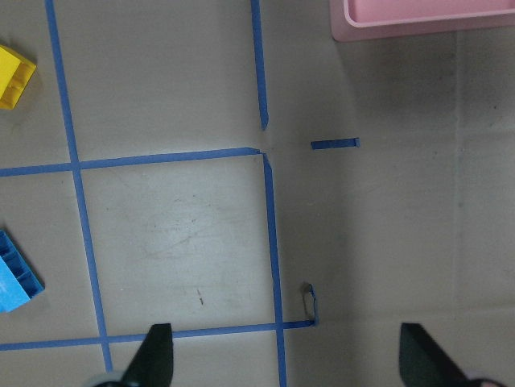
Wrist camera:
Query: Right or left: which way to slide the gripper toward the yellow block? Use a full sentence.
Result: Relative to the gripper, the yellow block is on the left.
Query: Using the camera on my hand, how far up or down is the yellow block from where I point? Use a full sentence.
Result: Viewed through the wrist-mounted camera, the yellow block is displaced vertically from the gripper's boresight by 0.169 m up.
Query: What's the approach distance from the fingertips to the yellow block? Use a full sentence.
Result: The forward offset of the yellow block from the gripper's fingertips along the gripper's axis is 0.277 m.
